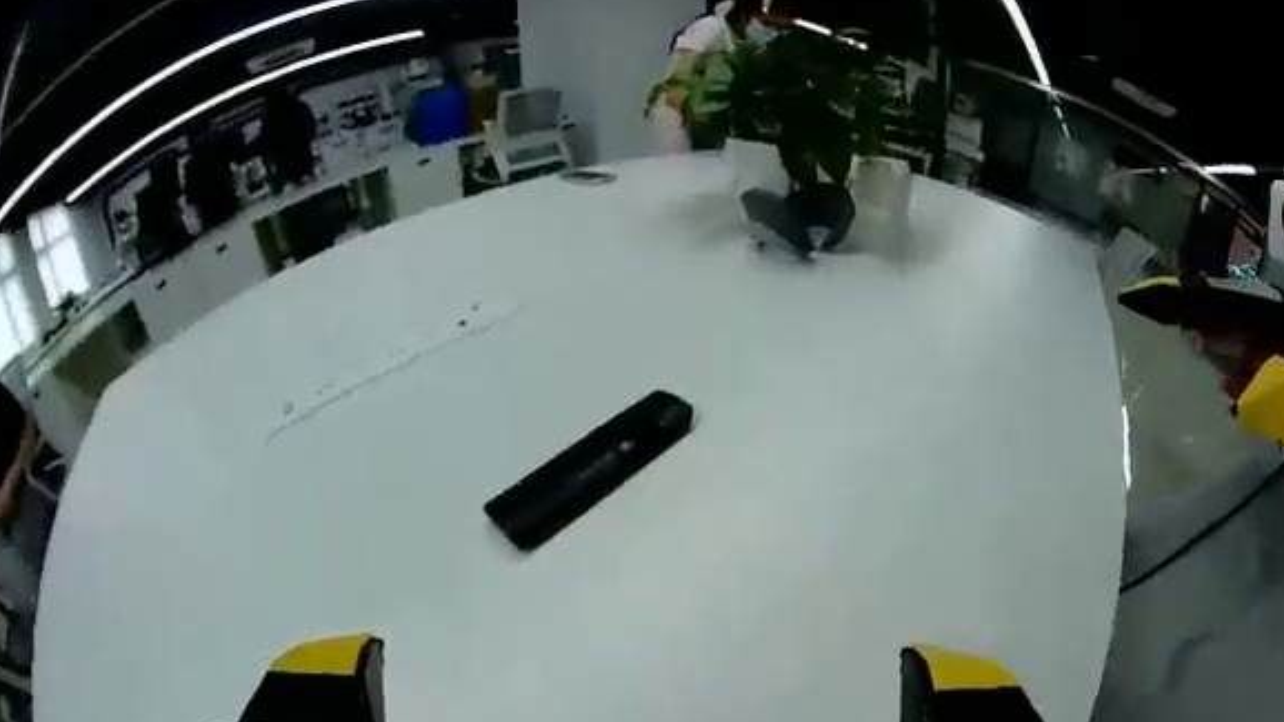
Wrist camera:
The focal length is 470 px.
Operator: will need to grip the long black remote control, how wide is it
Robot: approx. 3.9 cm
